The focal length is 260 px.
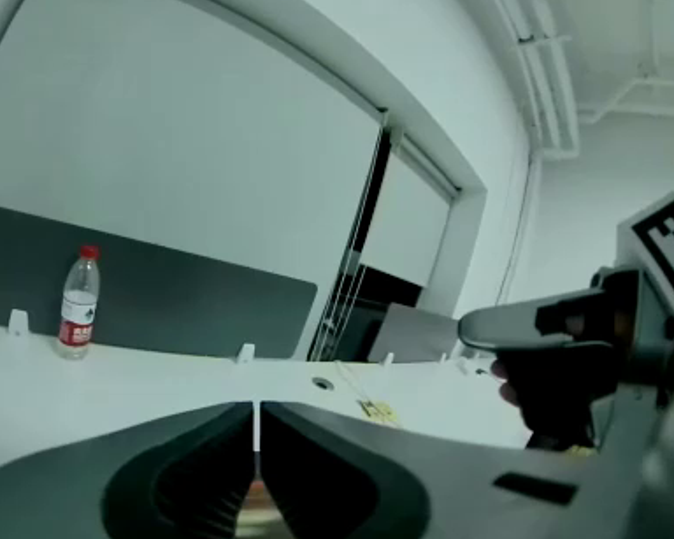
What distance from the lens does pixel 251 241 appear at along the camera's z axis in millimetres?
772

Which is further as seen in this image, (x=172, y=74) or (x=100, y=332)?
(x=172, y=74)

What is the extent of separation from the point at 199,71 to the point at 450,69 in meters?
1.158

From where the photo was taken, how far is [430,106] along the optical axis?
1026mm

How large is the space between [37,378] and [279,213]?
751mm

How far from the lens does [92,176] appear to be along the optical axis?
1.413 ft

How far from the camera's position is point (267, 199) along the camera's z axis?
77.7 cm

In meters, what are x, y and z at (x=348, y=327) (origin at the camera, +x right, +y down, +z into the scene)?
(0.062, 0.284, 1.321)

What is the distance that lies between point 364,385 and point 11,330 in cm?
91.7

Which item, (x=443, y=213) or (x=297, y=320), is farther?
(x=443, y=213)

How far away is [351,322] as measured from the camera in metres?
1.335

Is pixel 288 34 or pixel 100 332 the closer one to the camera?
pixel 100 332

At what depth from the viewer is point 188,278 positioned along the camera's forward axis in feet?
1.624

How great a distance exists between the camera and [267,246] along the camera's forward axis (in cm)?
81.3

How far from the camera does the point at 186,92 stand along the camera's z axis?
0.541m

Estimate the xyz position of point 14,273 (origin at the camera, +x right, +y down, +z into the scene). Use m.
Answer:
(-0.570, 0.008, 0.249)

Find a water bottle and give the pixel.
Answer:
(78, 301)

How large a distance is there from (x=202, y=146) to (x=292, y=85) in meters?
0.374
